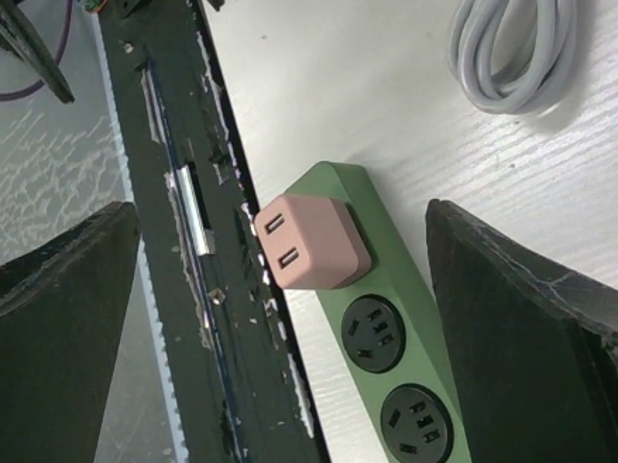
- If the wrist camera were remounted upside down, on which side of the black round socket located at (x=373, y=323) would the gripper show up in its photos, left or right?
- Right
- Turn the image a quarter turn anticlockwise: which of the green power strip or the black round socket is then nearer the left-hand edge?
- The green power strip
